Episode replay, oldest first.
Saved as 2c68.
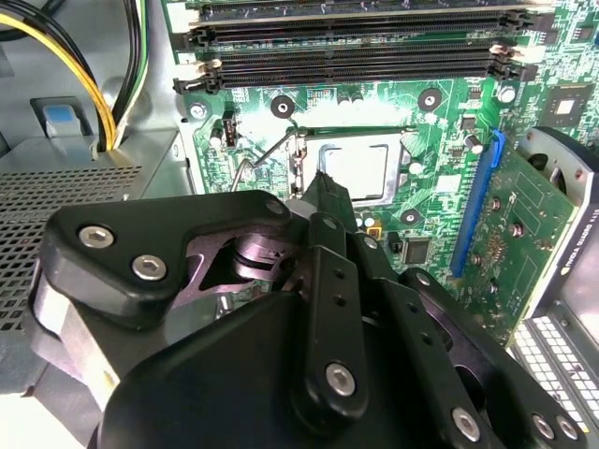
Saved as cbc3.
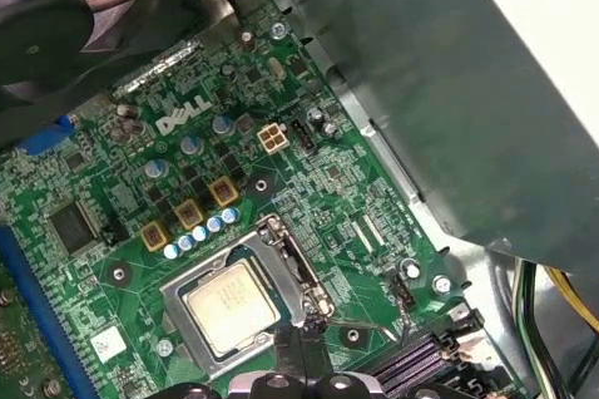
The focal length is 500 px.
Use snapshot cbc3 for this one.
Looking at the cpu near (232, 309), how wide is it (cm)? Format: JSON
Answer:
{"result_cm": 3.3}
